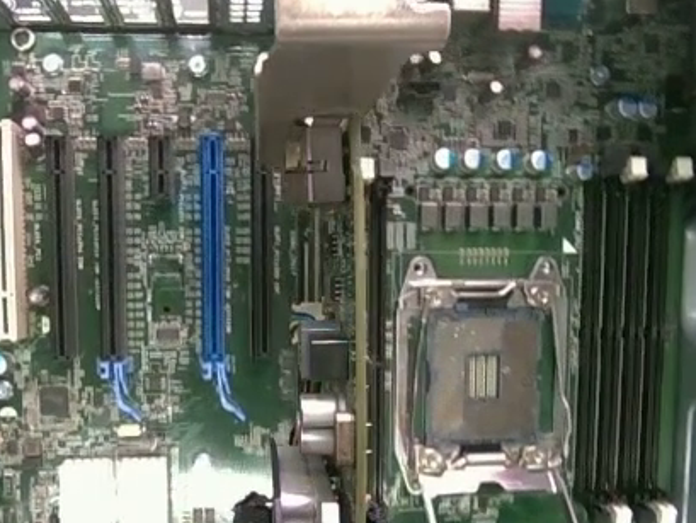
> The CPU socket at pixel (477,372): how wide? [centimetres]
~7.4 centimetres
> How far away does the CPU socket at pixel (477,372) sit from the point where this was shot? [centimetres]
~28.9 centimetres
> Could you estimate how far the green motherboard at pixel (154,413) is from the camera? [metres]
~0.281 metres
